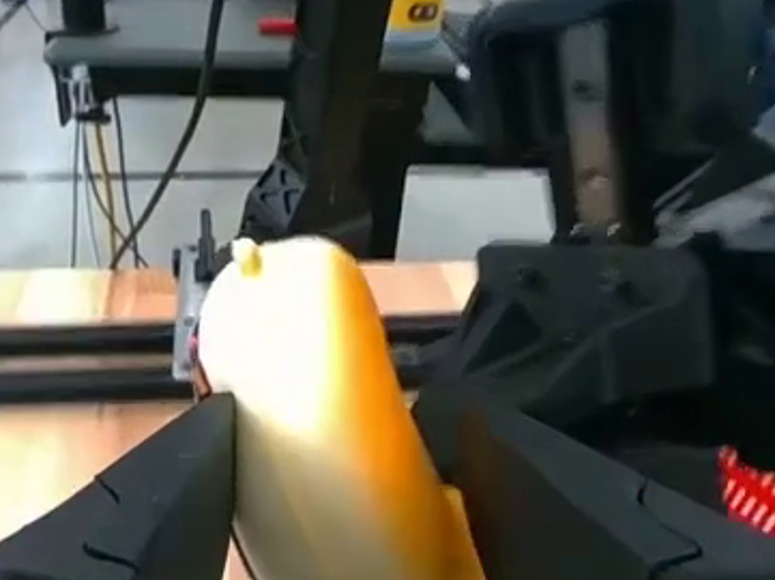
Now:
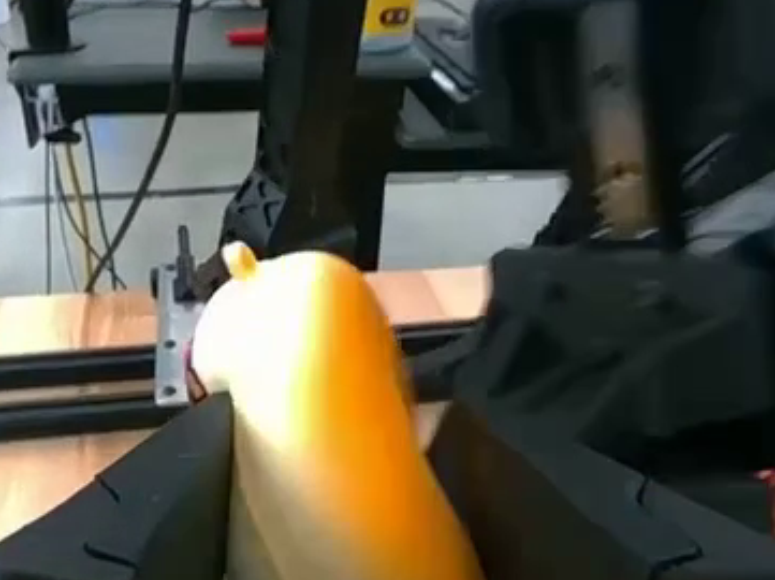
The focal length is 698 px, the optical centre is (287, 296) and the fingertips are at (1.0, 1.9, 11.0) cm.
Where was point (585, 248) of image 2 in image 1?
[560, 242]
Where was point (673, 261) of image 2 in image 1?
[631, 254]
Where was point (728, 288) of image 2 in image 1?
[675, 279]
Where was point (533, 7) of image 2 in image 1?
[518, 30]
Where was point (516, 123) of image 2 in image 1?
[505, 130]
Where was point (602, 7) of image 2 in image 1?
[578, 30]
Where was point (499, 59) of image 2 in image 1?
[490, 73]
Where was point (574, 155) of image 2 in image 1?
[554, 160]
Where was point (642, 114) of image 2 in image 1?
[612, 126]
